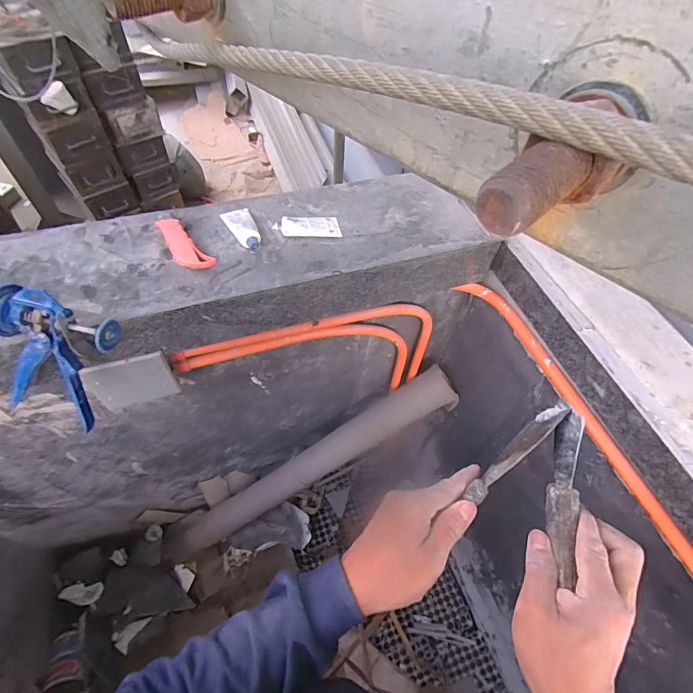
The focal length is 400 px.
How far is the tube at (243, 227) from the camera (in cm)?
63.5
